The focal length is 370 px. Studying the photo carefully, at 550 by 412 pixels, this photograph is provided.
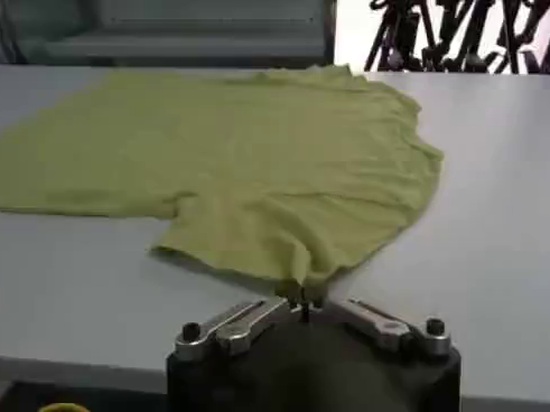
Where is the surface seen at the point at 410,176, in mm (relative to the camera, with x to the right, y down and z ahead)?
(132, -29, 354)

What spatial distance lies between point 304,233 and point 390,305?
3.28 inches

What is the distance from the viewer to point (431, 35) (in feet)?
4.03

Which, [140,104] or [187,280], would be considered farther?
[140,104]

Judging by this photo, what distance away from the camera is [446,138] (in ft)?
1.42

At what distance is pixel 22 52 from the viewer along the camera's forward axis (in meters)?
1.17

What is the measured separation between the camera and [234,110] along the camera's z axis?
1.695 ft

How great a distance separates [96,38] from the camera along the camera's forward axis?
130.6 centimetres

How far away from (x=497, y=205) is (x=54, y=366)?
0.35 metres

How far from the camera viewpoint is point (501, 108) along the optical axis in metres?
0.51

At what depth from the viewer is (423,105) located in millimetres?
520

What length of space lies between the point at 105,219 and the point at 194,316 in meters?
0.14

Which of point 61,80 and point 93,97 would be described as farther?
point 61,80

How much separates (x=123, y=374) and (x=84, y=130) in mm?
361

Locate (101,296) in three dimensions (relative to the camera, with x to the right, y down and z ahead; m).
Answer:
(-0.115, 0.060, 0.250)

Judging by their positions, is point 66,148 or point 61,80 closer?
point 66,148

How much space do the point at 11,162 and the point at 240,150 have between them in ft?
0.80

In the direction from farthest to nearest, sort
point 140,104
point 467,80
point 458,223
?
point 467,80, point 140,104, point 458,223

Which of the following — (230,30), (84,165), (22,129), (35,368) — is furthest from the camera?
(230,30)

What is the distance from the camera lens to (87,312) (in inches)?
9.42

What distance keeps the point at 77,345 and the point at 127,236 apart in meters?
0.10

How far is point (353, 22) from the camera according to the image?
1.46m

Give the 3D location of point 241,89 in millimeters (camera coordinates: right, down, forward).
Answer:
(-52, -185, 594)
